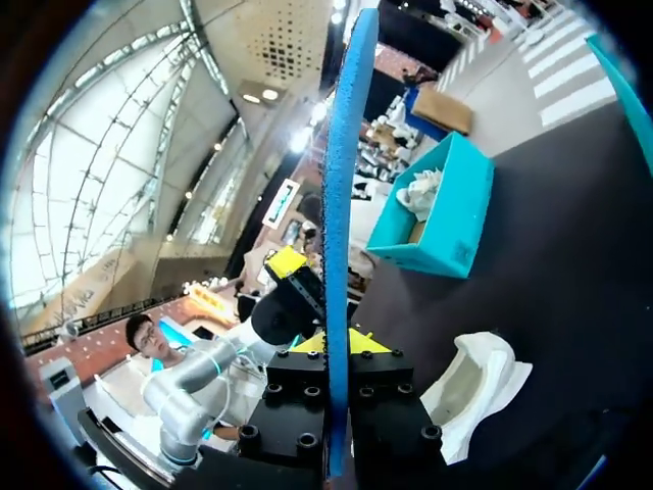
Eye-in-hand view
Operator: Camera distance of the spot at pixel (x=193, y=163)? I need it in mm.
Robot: Around 4361 millimetres.
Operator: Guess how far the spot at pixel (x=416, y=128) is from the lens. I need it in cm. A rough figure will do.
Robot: Roughly 261 centimetres from the viewpoint.
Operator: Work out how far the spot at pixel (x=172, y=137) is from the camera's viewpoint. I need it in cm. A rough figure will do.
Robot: It's about 324 centimetres away.
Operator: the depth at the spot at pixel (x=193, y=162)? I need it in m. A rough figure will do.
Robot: That's 4.35 metres.
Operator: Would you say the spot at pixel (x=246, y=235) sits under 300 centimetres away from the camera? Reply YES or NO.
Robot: NO.
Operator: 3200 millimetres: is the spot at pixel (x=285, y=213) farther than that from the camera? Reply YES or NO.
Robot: YES.
